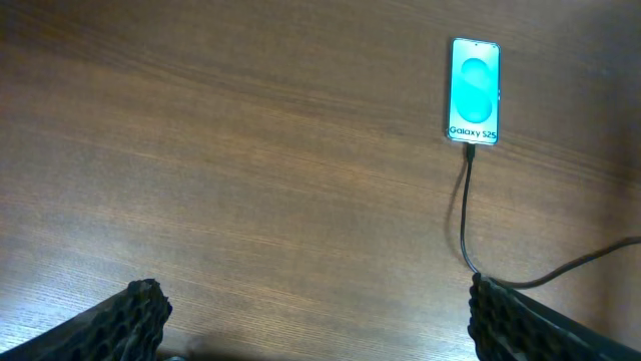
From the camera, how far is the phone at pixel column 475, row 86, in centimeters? 44.3 cm.
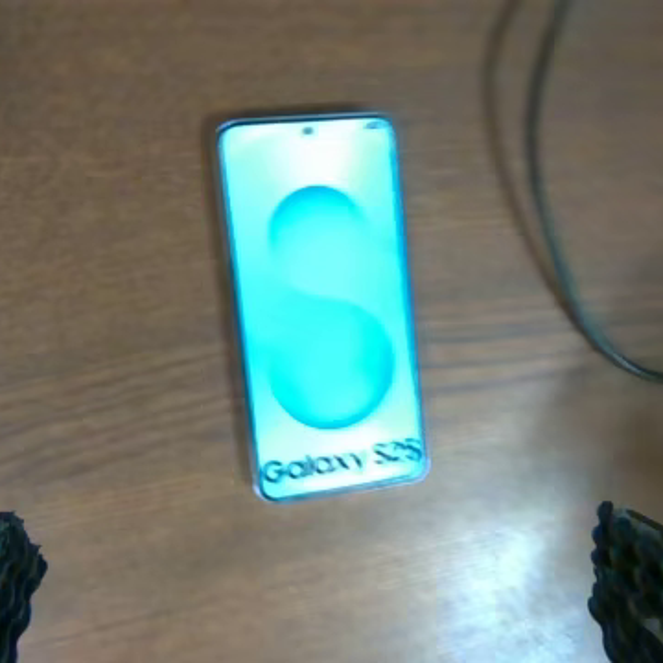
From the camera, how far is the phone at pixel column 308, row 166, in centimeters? 22.8 cm.
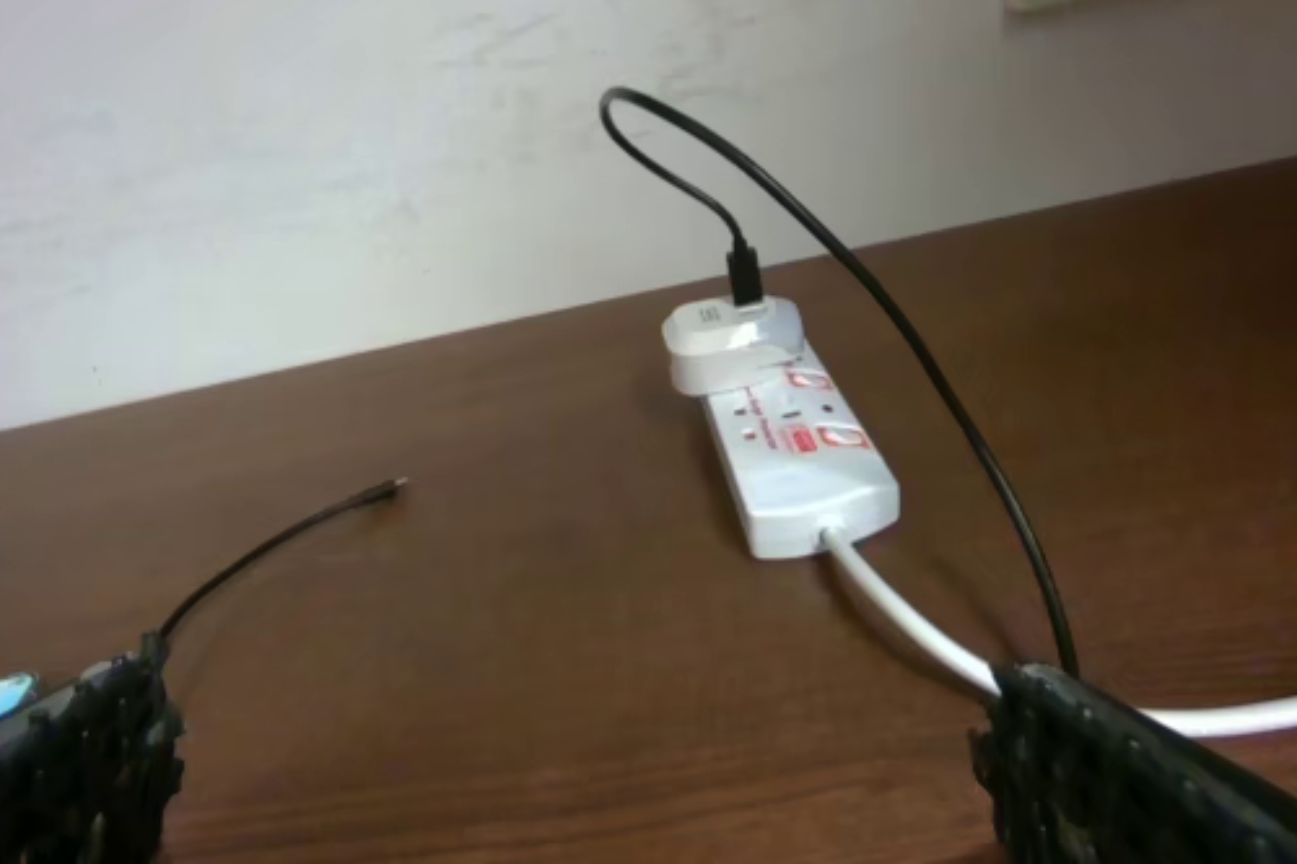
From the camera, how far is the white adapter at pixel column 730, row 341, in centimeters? 41.7 cm.
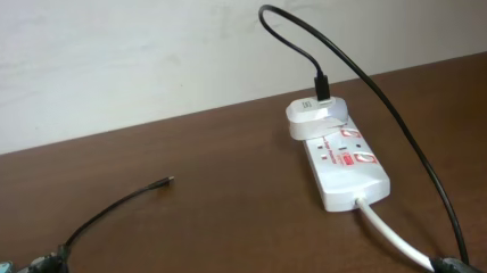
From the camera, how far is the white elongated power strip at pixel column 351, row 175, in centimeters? 35.4 cm.
